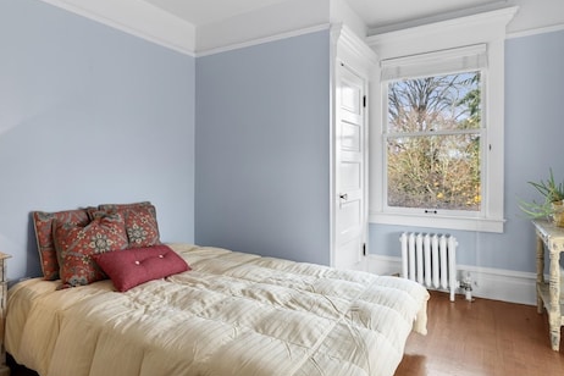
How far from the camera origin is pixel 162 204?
11.7 ft

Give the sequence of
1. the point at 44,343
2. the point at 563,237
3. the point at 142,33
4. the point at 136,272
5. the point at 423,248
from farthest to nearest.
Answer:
1. the point at 423,248
2. the point at 142,33
3. the point at 563,237
4. the point at 136,272
5. the point at 44,343

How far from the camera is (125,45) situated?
314cm

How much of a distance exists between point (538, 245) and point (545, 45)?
1718 millimetres

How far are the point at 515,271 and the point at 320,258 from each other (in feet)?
5.98

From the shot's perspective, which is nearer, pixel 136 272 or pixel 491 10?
pixel 136 272

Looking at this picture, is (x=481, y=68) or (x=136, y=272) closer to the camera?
(x=136, y=272)

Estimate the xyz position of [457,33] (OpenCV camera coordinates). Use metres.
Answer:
(1.65, -1.48, 3.82)

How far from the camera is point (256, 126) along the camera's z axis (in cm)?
359

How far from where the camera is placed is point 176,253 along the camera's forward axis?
9.46 feet

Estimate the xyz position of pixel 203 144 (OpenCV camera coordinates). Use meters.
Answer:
(-0.83, -0.45, 3.91)

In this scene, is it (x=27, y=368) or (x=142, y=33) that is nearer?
(x=27, y=368)

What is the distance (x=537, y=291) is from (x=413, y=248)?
3.27 feet

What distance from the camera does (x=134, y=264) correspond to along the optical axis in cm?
234

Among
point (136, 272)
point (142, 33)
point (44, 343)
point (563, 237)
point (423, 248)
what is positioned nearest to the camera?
point (44, 343)

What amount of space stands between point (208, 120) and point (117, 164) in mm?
1099

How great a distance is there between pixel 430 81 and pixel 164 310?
342cm

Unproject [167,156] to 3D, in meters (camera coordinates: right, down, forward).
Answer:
(-1.12, -0.30, 3.62)

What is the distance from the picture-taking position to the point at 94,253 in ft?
7.71

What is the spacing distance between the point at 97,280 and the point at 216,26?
8.81 feet

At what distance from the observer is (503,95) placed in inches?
145

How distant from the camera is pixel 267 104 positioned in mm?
3531

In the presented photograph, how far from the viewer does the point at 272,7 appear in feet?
11.3
